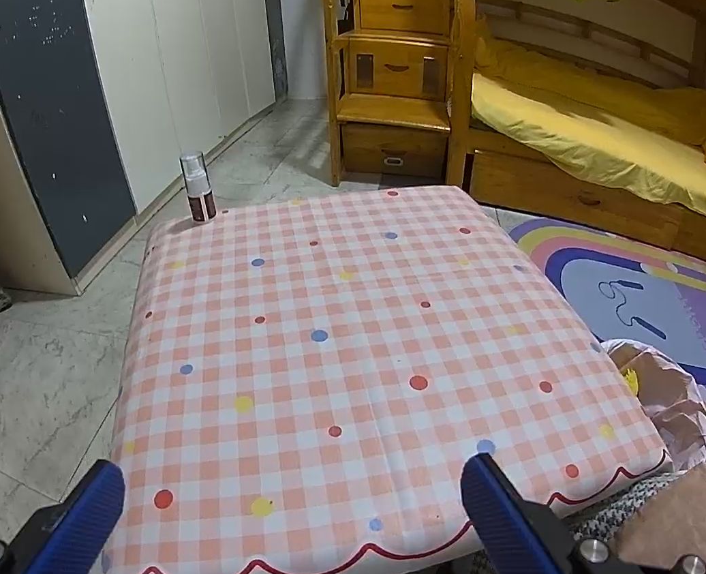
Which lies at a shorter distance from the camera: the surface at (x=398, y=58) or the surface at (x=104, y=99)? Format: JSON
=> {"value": "surface at (x=104, y=99)"}
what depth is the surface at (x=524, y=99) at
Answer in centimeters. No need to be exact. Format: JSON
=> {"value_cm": 144}
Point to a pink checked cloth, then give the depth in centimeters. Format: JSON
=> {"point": [348, 367], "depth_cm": 34}
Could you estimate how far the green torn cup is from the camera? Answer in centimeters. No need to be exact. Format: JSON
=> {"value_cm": null}
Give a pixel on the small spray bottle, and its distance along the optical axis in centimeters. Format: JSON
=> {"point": [198, 189], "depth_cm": 51}
